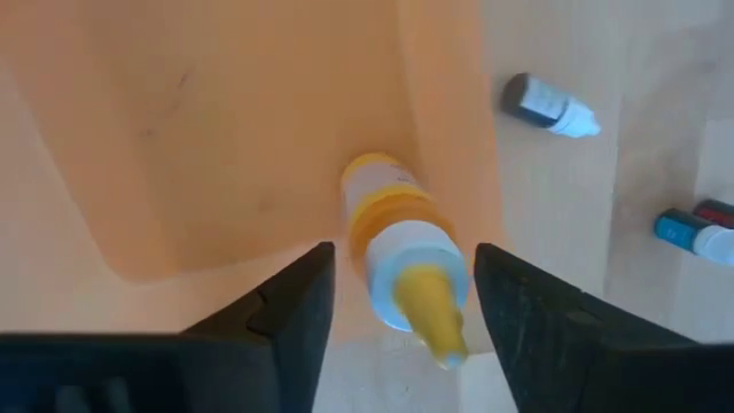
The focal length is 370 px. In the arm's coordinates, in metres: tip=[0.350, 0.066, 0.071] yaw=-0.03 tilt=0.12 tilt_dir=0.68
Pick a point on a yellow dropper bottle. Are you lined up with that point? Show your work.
Yellow dropper bottle: pixel (400, 248)
Spot straight below the gripper: (403, 269)
Offset right in the picture ≈ -0.003 m
Offset up in the picture ≈ 0.012 m
Picture right, in the arm's axes = (cos(yaw), sin(yaw)) = (cos(-0.03), sin(-0.03)) = (1.000, -0.030)
Picture up, in the arm's axes = (-sin(yaw), cos(yaw)) = (0.030, 1.000)
Move = offset right × picture right + offset up × picture up = -0.003 × (1.000, -0.030) + 0.012 × (0.030, 1.000) = (-0.003, 0.012) m
New position = tip + move = (0.350, 0.066) + (-0.003, 0.012) = (0.347, 0.078) m
Distance to move = √((-0.003)² + 0.012²) = 0.012 m
Lined up (within 0.02 m)? 0.012 < 0.02, so yes
